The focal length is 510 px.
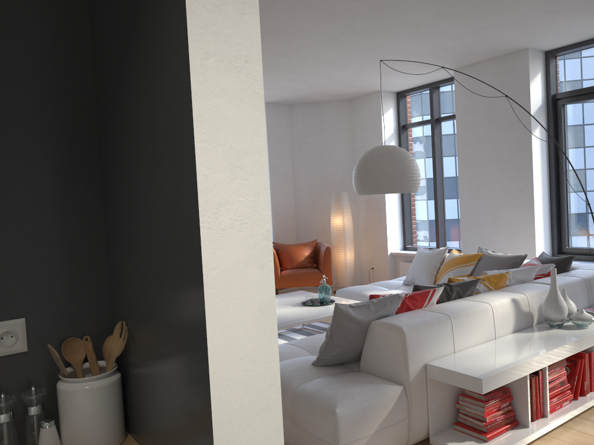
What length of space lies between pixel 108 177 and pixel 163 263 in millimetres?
407

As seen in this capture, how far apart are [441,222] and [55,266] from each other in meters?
6.59

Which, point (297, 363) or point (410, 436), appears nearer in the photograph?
point (410, 436)

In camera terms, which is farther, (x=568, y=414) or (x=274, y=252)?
(x=274, y=252)

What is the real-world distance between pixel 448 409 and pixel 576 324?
1.15 m

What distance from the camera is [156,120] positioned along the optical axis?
1040mm

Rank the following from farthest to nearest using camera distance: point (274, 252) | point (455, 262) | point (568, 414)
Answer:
point (274, 252) > point (455, 262) > point (568, 414)

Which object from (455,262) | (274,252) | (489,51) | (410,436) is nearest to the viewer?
(410,436)

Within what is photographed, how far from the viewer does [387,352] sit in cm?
291

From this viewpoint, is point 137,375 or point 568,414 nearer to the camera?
point 137,375

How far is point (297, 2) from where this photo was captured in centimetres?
403

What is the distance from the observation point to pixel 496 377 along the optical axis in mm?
2659

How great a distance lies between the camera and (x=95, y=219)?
4.53 ft

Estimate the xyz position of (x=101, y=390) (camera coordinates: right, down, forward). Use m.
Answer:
(-0.47, 0.40, 1.24)

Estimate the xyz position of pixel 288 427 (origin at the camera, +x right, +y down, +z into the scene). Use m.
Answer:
(-0.05, 1.15, 2.87)

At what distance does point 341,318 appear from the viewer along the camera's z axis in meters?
2.94

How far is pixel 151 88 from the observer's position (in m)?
1.05

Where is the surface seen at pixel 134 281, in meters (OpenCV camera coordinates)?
(-0.38, 0.14, 1.22)

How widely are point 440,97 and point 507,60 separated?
142cm

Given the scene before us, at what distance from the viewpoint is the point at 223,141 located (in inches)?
36.8

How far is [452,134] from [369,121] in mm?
1271

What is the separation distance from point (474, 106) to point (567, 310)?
355cm

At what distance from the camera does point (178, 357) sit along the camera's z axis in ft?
3.39
